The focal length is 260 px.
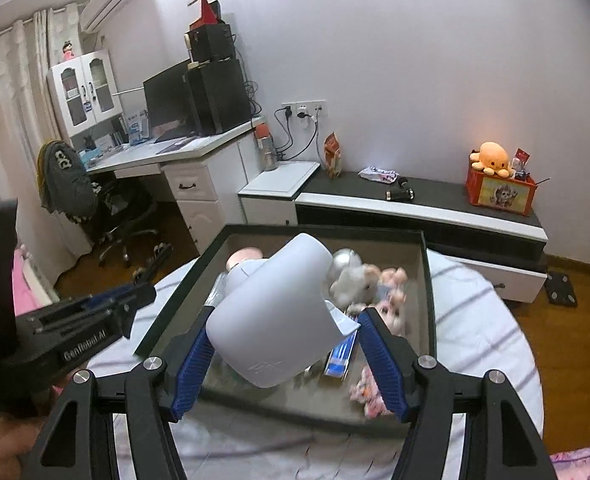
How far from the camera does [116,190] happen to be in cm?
152.3

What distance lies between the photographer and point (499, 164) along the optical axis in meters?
0.80

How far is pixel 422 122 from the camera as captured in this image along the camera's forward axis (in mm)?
1048

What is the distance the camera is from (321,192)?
119.4 cm

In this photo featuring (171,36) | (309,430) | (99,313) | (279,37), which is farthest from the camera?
(171,36)

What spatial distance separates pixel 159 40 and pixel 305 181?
1.50m

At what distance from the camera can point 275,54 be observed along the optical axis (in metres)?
1.11

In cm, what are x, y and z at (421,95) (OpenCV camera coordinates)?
(58.8, -66.7, 97.2)

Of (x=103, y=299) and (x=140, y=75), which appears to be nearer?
(x=103, y=299)

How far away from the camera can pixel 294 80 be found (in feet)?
3.85

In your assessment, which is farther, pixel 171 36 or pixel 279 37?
pixel 171 36

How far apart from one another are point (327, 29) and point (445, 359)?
52.61 inches

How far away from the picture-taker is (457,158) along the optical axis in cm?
106.3

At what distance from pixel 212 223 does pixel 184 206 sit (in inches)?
7.34

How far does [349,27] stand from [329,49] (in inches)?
6.22

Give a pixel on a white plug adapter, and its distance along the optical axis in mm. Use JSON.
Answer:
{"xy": [271, 316], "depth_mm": 83}

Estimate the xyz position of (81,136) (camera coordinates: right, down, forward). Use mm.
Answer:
(-1840, -912, 1562)

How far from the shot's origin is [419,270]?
0.29 meters
